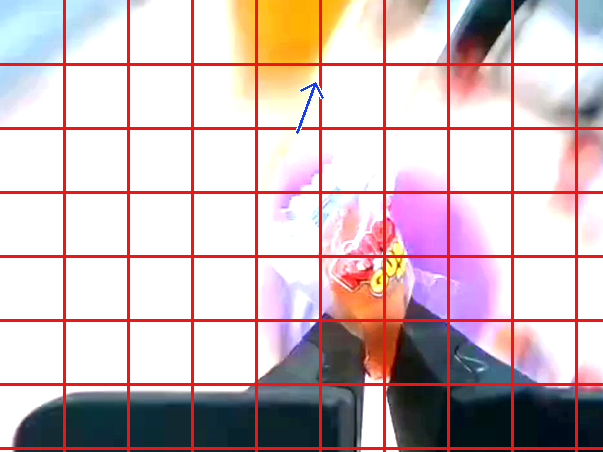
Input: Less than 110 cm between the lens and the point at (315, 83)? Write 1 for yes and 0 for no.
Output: 1
